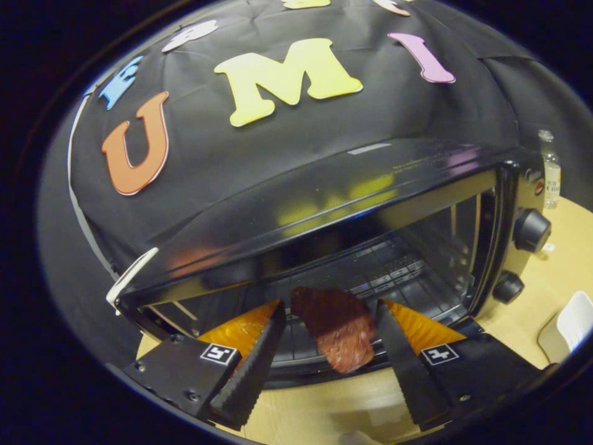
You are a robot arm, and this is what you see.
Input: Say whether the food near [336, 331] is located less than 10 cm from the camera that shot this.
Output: no
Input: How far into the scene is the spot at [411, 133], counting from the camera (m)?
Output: 0.419
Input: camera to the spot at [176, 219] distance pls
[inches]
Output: 18.9
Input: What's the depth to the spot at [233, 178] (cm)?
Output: 45.9
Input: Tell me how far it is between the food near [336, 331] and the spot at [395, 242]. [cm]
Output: 17.4
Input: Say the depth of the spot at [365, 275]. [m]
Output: 0.221
